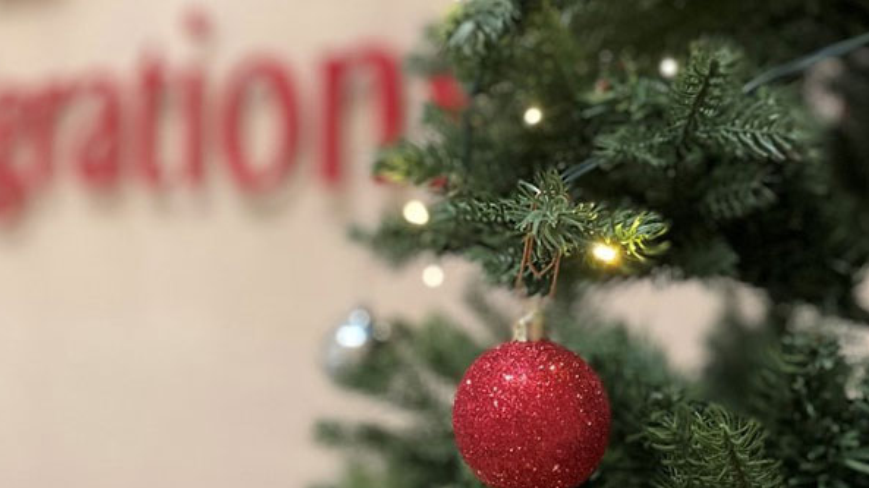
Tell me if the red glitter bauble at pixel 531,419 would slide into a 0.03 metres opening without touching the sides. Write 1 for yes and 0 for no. 0
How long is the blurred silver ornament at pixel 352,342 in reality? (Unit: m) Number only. 0.046
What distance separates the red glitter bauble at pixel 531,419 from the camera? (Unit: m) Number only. 0.577
